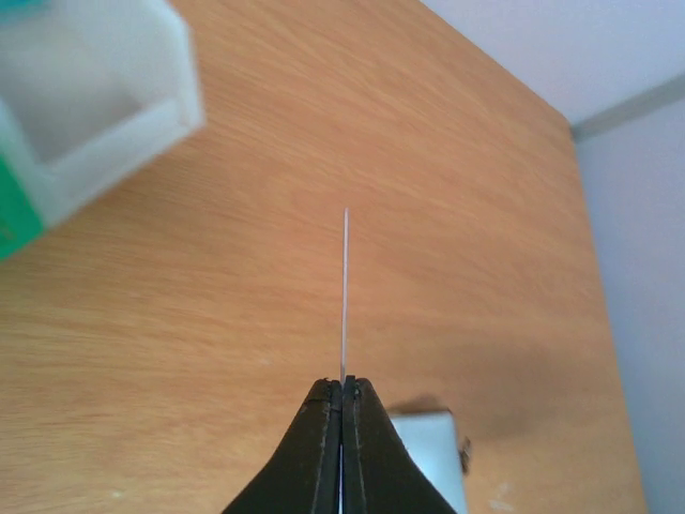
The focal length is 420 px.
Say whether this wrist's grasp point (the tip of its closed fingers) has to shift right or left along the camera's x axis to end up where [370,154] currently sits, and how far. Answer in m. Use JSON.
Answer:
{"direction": "right", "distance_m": 0.032}

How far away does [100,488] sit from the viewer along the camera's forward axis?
0.735ft

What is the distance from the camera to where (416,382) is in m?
0.389

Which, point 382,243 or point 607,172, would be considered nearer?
point 382,243

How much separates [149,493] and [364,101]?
15.43 inches

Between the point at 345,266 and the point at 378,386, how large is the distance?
0.351 ft

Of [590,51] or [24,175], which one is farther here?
[590,51]

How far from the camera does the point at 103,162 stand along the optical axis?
0.232 meters

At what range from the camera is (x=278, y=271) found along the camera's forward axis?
32.8 cm

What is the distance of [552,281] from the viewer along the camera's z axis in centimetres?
61.2

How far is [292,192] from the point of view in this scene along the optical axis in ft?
1.171

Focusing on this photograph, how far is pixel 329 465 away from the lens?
0.067 m

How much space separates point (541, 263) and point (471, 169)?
179mm

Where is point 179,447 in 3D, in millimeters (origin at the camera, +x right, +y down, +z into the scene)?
(-97, 117, 253)

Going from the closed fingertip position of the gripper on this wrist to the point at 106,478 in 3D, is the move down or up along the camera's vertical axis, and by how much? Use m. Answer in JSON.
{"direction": "down", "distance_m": 0.089}

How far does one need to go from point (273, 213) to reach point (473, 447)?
302 mm

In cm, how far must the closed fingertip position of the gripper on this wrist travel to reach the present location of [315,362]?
23.8

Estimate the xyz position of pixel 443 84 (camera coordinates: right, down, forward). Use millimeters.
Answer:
(141, -229, 563)

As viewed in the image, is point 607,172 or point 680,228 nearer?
point 680,228

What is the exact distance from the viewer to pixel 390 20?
52.3 centimetres

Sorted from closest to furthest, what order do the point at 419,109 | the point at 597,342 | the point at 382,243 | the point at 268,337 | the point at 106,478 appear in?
the point at 106,478, the point at 268,337, the point at 382,243, the point at 419,109, the point at 597,342

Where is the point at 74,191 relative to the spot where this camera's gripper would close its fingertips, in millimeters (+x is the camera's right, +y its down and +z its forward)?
(-141, -67, 125)

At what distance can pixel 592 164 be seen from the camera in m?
0.811

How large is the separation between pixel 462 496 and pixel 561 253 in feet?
1.403

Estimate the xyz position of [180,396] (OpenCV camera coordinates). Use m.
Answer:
(-0.099, 0.089, 0.260)

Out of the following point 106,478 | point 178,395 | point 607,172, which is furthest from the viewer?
point 607,172

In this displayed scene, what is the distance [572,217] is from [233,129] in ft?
2.032
